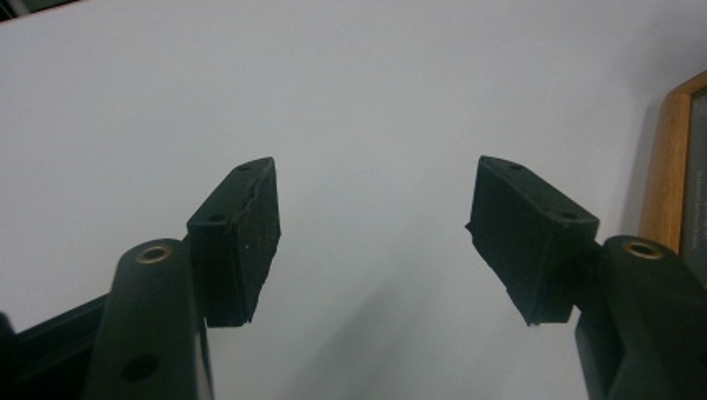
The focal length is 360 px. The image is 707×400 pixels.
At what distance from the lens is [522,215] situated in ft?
0.266

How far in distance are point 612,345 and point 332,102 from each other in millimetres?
201

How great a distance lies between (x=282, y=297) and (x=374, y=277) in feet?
0.125

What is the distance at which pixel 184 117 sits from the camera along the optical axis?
218mm

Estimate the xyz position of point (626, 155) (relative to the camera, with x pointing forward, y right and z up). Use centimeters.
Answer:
(20.5, 15.6, 2.6)

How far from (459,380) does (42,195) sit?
0.673ft

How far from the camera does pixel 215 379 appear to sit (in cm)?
12.3

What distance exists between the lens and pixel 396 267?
15.4cm

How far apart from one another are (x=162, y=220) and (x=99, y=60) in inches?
6.84

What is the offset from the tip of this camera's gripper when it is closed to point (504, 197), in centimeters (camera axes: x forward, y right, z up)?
(-1.9, 3.2, -0.4)

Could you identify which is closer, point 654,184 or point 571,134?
point 654,184

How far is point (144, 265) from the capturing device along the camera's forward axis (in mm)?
70

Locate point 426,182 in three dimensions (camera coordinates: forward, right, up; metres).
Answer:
(0.188, 0.037, 0.009)

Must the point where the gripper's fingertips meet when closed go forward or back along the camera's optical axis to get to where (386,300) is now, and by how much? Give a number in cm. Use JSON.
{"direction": "forward", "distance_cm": 3.6}

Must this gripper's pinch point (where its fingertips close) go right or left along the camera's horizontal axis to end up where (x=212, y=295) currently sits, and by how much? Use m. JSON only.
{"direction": "left", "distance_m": 0.035}

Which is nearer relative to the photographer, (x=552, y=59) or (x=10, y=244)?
(x=10, y=244)

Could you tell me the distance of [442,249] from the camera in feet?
0.528

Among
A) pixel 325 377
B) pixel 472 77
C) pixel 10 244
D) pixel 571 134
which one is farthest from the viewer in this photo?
pixel 472 77

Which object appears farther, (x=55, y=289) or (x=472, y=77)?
(x=472, y=77)

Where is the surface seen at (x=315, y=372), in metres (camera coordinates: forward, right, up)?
(0.125, -0.013, -0.060)

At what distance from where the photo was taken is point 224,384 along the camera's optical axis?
0.122 meters

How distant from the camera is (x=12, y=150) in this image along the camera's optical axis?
0.195m

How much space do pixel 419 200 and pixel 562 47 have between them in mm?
216

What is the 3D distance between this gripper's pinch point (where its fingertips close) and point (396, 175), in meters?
0.085

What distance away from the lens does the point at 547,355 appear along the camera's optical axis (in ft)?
0.430

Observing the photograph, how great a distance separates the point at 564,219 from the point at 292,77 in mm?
217

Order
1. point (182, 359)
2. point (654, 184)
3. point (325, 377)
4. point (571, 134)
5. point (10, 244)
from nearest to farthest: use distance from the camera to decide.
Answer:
point (182, 359) → point (325, 377) → point (10, 244) → point (654, 184) → point (571, 134)
